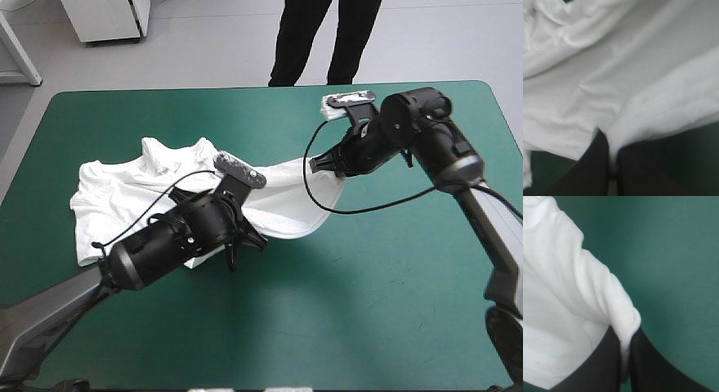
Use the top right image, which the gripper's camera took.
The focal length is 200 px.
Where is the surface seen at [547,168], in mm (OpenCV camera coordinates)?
(-111, 107, 308)

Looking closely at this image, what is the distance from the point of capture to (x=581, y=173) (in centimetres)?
7.2

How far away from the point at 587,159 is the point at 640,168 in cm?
2.1

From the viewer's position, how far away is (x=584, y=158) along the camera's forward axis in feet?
0.271

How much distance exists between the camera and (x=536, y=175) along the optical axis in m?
0.315

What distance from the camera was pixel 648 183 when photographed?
0.067 meters

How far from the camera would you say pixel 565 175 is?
0.071 metres

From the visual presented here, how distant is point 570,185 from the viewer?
64 millimetres

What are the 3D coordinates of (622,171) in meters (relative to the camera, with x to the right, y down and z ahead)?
(0.000, 0.027, 0.076)

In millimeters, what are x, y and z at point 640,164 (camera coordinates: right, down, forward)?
(7, 25, 79)

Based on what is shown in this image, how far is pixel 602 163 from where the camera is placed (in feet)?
0.263

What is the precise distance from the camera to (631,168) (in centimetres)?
7.6

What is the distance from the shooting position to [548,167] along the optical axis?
307mm
